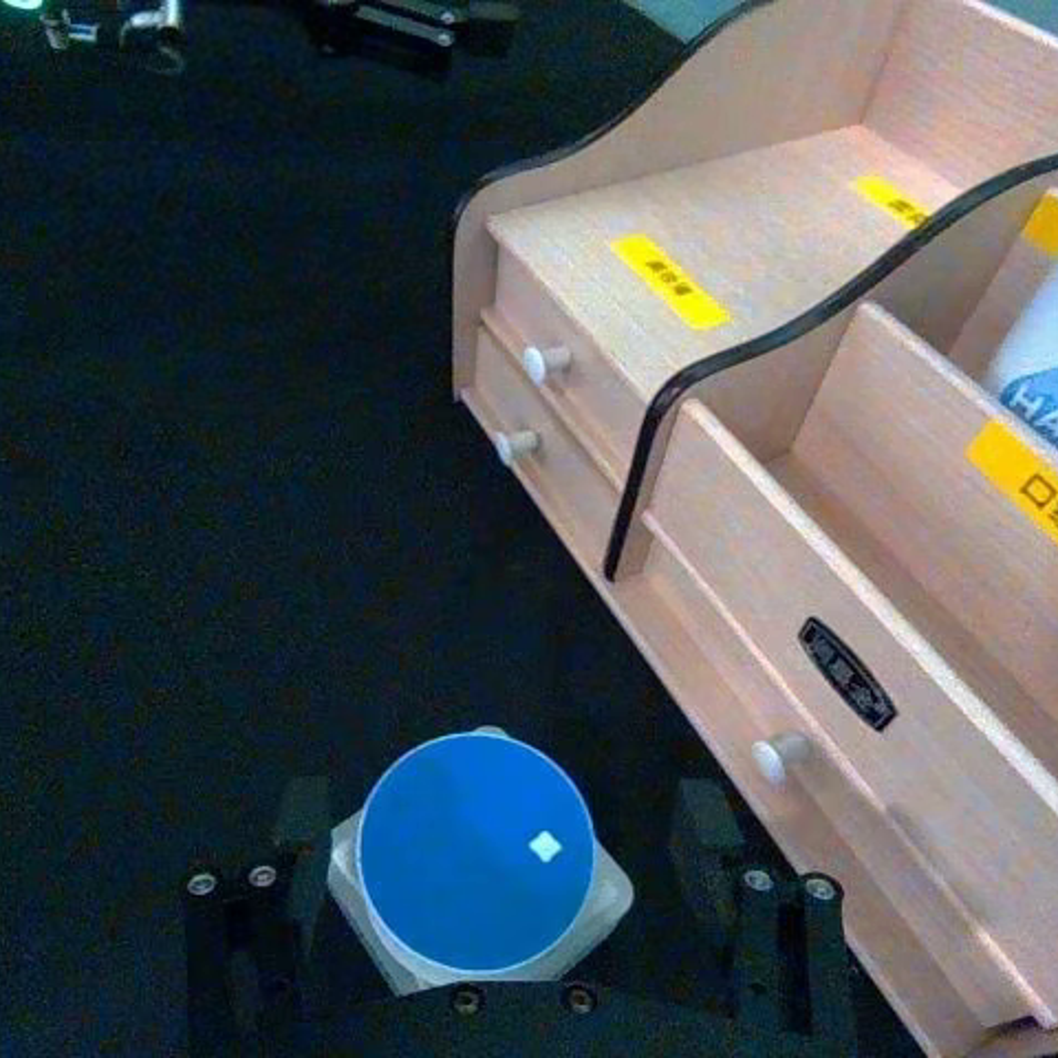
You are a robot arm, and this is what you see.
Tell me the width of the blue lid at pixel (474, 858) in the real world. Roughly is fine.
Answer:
0.05m or so.
